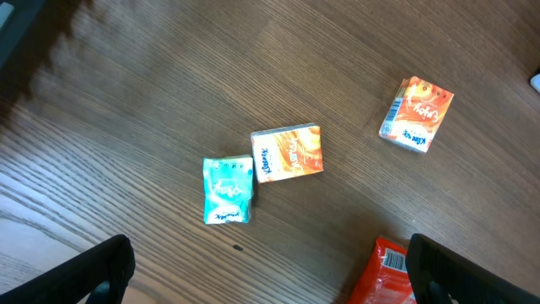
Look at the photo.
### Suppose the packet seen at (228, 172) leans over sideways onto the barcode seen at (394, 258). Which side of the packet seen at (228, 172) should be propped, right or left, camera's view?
right

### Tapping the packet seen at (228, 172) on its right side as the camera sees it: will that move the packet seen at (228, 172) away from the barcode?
yes

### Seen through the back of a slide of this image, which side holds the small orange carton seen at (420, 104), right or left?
left

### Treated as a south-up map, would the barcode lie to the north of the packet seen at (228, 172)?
yes

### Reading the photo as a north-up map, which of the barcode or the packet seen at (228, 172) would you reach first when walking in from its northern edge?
the packet

